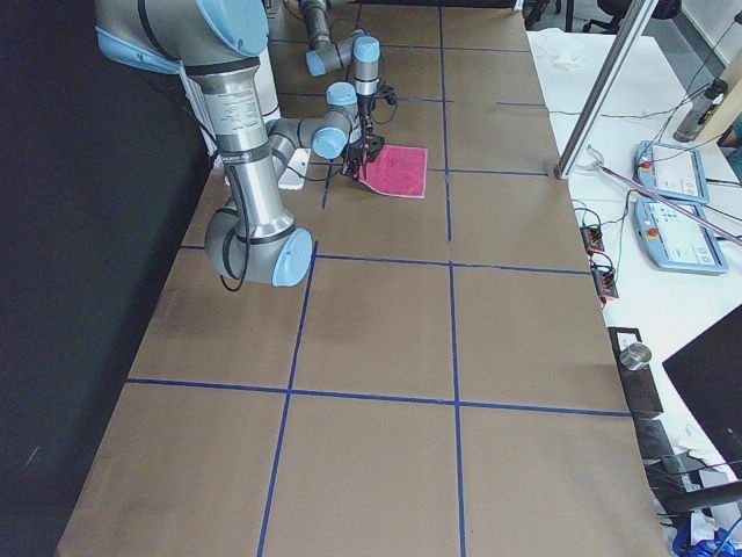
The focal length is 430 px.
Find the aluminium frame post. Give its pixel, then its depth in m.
(599, 100), 1.190 m
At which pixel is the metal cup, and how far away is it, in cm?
(634, 356), 108.1 cm
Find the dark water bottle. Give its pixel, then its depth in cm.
(715, 91), 156.4 cm
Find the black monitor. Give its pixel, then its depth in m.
(708, 368), 0.878 m
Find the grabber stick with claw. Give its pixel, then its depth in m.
(601, 166), 1.624 m
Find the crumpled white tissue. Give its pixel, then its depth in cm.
(569, 62), 203.1 cm
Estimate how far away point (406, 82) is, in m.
1.771
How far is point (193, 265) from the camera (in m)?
1.232
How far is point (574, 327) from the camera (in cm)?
112.0
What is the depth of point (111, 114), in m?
1.014
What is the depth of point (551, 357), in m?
1.071
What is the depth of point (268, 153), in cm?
74.1
